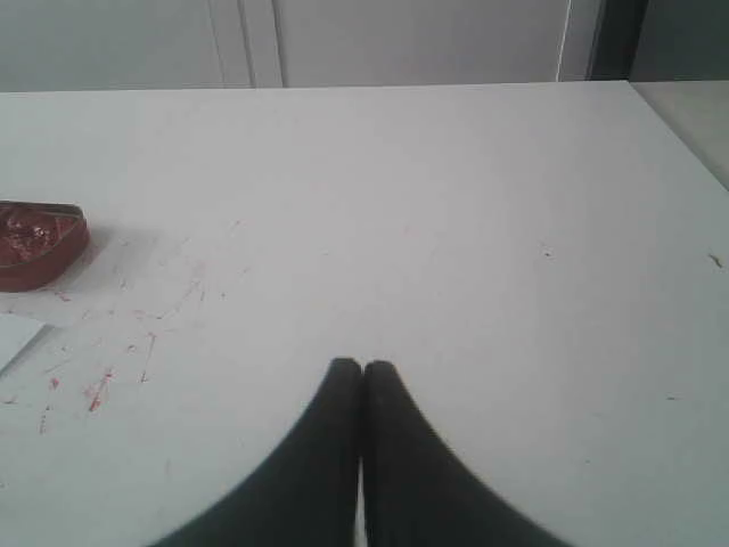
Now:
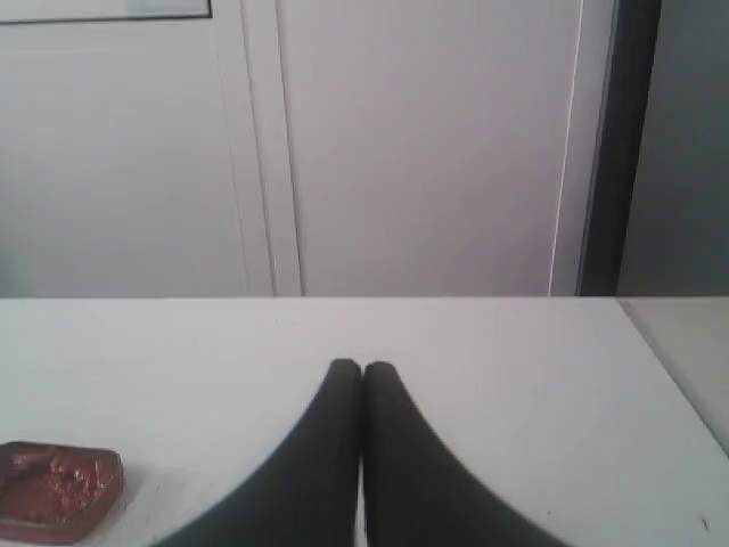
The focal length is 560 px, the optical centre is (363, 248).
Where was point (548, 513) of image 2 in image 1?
[546, 251]
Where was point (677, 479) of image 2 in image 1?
[689, 220]
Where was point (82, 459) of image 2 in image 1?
[42, 216]
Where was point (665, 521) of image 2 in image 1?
[675, 254]
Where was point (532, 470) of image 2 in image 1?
[530, 218]
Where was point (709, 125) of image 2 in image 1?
out of view
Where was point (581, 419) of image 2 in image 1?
[586, 176]
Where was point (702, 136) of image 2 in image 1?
out of view
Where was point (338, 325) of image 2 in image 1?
[323, 109]
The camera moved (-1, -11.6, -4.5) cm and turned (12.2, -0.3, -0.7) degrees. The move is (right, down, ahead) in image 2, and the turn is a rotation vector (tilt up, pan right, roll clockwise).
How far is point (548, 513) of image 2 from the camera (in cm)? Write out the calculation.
Match in image 1: (546, 251)
Lens distortion: small
With the camera's turn undone = (546, 251) rotated by (-12.2, 0.3, 0.7) degrees = (553, 375)
Disparity in y = 375 - 513 = -138 px
Pixels from centre = 375 - 248 = 127 px
Depth = (focal length * move down - pixels from centre * move ahead) / disparity = (560 * (-11.6) - 127 * (-4.5)) / (-138) = (-6496 - (-571.5)) / (-138) = -5924.5 / (-138) = 42.9 cm
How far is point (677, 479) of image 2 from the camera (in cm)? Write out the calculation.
Match in image 1: (689, 220)
Lens distortion: small
With the camera's turn undone = (689, 220) rotated by (-12.2, 0.3, 0.7) degrees = (697, 344)
Disparity in y = 344 - 479 = -135 px
Pixels from centre = 344 - 248 = 96 px
Depth = (focal length * move down - pixels from centre * move ahead) / disparity = (560 * (-11.6) - 96 * (-4.5)) / (-135) = (-6496 - (-432)) / (-135) = -6064 / (-135) = 44.9 cm
